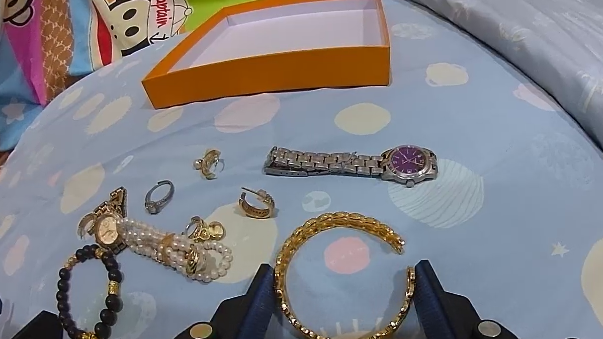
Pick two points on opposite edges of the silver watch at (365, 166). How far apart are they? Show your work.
Actual size ≈ 9.2 cm
Opposite edges: (264, 166), (437, 166)
Apparent size = 437 - 264 = 173 px
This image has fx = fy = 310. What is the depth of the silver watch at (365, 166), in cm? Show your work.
Distance from the camera = focal length · actual size / apparent size = 310 · 9.2 / 173 = 16.5 cm
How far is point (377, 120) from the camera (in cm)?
18.8
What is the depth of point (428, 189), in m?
0.151
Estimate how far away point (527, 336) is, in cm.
9.9
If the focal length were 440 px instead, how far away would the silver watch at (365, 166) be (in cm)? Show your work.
Distance from the camera = focal length · actual size / apparent size = 440 · 9.2 / 173 = 23.4 cm
